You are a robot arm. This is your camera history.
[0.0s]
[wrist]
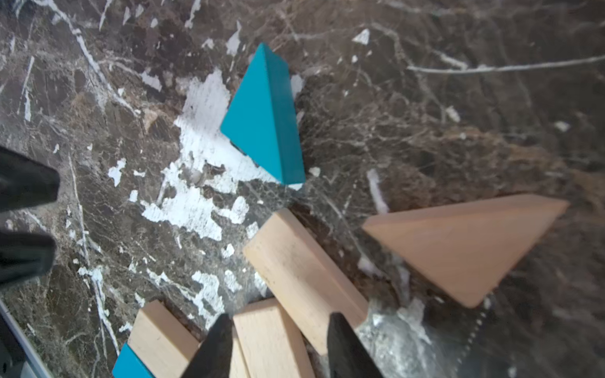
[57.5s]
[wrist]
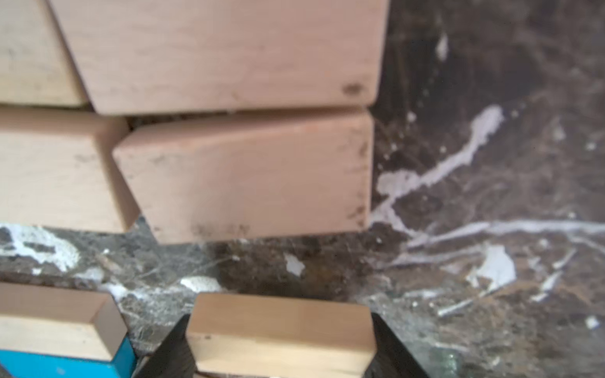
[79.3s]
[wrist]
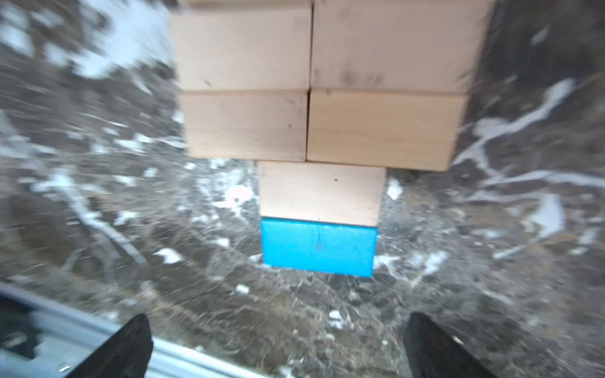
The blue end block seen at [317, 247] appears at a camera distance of 0.139 m.
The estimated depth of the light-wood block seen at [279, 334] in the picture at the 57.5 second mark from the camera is 0.084 m.
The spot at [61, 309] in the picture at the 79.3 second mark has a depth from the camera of 0.209 m.
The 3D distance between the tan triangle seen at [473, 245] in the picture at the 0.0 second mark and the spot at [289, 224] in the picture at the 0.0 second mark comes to 0.070 m.
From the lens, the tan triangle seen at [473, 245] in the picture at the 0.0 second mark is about 0.088 m away.
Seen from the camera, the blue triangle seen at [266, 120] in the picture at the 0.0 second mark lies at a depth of 0.108 m.
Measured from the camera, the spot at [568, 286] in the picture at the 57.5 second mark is 0.107 m away.
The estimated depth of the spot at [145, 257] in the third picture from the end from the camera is 0.177 m.
